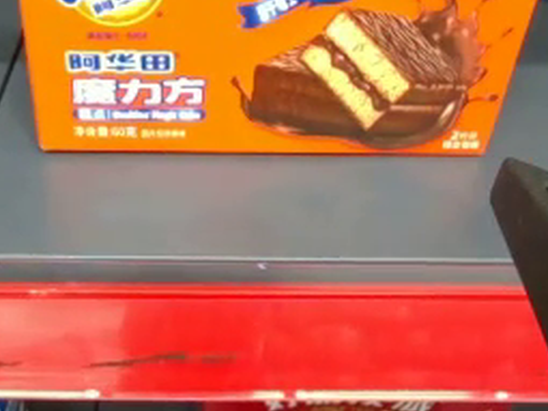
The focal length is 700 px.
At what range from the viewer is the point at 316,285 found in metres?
0.245

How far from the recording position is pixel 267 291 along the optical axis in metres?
0.243

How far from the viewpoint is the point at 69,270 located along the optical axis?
23.4cm

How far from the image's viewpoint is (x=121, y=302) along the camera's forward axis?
0.778 ft

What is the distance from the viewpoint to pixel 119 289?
0.776 feet
